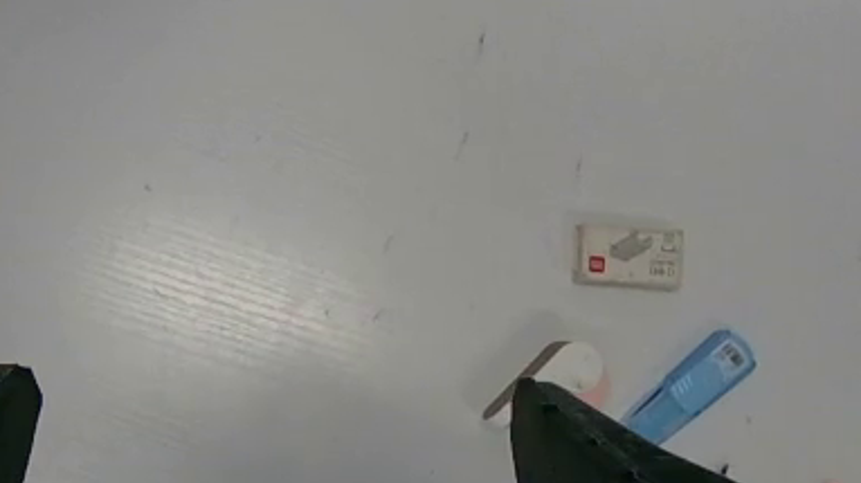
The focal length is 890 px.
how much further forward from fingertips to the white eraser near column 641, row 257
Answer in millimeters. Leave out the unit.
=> 227
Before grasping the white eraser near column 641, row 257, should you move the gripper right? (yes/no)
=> yes
